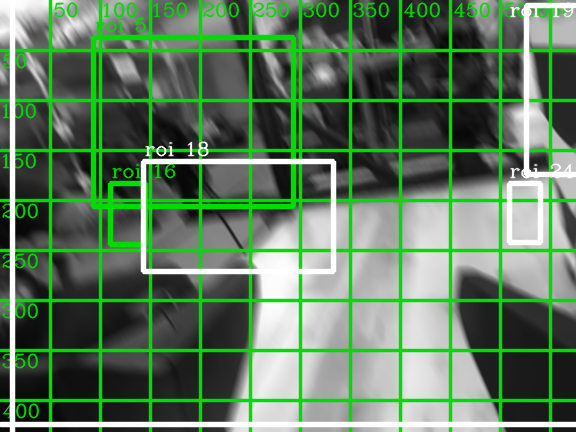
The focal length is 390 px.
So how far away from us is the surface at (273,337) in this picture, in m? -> 0.416
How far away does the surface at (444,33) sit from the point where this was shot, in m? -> 0.520
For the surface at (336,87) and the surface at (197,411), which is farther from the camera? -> surface at (336,87)
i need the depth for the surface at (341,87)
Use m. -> 2.606
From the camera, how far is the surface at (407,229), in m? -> 0.569
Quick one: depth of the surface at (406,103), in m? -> 0.560
